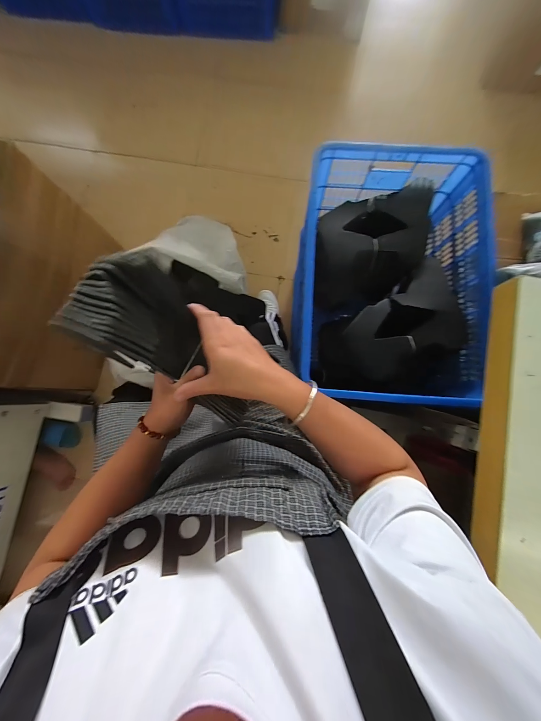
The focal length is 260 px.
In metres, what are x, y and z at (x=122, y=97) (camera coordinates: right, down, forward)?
(-0.796, -1.420, 1.427)

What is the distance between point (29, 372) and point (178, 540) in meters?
0.864

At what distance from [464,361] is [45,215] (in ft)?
3.962

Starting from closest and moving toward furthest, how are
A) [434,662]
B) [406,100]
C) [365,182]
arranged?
[434,662] → [365,182] → [406,100]

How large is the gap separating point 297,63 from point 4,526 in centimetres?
249.0

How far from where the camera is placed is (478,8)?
4.112 feet

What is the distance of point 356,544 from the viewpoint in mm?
207

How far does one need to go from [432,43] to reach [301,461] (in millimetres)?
1998

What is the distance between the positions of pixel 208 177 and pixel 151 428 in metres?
1.789

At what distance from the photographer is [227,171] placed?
1661 mm

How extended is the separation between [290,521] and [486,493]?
31.2 cm

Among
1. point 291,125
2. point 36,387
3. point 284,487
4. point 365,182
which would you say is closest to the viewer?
point 284,487

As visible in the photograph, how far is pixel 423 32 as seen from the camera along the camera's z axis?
1258 millimetres

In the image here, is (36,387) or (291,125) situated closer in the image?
(36,387)

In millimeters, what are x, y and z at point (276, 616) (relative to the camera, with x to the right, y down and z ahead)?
(4, 167, 173)

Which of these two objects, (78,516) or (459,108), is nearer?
(78,516)

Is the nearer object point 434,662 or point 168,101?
point 434,662

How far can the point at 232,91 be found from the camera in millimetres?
1501

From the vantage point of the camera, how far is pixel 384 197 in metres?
0.747

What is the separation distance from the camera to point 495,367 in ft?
1.269

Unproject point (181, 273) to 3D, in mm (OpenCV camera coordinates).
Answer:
(-338, -331, 1008)

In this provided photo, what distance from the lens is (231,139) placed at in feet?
5.270

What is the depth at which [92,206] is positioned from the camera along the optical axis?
4.653 ft
